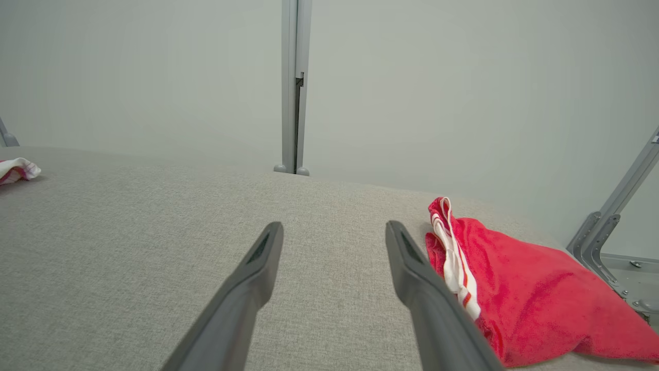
distance the crumpled red garment at <530, 293> and the spot at pixel <208, 53>
Use cm. No need to be exact.
Answer:
82 cm
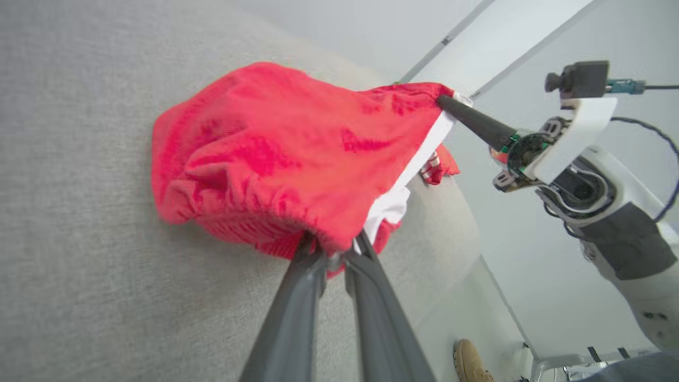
distance the spot at pixel <336, 328> and the spot at pixel <507, 319>
Use cm. No need to be exact.
Answer:
209 cm
